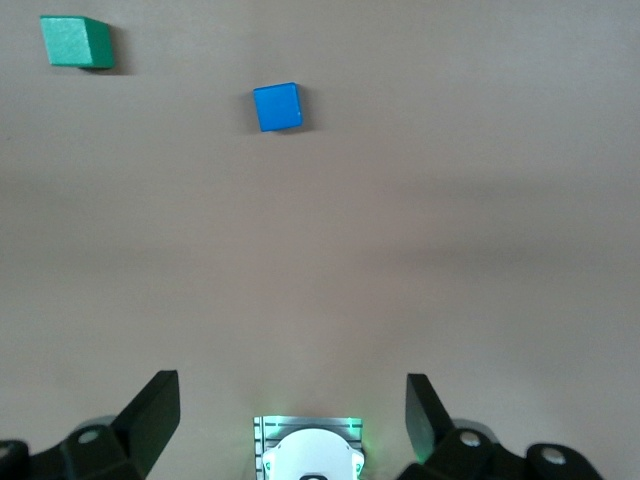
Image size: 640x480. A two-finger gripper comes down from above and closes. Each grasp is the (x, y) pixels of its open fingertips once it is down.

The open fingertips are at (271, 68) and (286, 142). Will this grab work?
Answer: Yes

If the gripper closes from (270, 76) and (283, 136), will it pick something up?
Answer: Yes

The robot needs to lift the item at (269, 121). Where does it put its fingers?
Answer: [[252, 111], [309, 101]]

